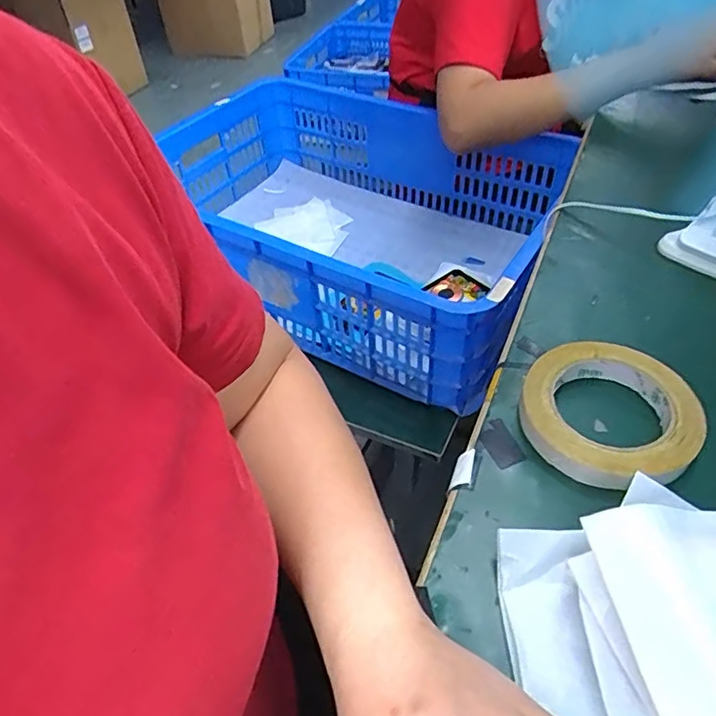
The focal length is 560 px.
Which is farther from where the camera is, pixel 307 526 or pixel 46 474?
pixel 307 526

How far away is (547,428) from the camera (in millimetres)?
375

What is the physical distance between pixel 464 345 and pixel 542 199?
39.0 cm

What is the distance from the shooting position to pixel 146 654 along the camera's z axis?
190 millimetres

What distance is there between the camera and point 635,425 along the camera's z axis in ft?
1.302

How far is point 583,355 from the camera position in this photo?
0.418m

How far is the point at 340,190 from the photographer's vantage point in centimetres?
106.5

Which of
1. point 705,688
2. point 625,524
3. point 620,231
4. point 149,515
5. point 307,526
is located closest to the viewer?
point 149,515

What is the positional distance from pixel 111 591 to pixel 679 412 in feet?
1.184

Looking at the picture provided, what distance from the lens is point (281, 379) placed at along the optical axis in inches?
14.66

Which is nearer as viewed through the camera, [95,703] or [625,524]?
[95,703]

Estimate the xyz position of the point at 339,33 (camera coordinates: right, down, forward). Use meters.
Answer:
(-0.059, -1.062, 1.830)

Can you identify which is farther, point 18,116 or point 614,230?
point 614,230

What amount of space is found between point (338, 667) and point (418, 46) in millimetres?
955

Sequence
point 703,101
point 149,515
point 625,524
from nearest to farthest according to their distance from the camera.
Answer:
point 149,515
point 625,524
point 703,101

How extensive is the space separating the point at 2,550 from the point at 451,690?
0.183 m

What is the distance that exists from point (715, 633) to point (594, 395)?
20.3 centimetres

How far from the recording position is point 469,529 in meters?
0.352

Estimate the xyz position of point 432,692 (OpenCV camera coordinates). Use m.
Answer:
(0.031, 0.141, 0.235)

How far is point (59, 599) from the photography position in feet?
0.562

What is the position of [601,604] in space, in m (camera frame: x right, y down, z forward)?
(0.120, 0.121, 0.274)

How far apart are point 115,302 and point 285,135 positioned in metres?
0.959

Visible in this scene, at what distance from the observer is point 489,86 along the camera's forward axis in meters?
0.752
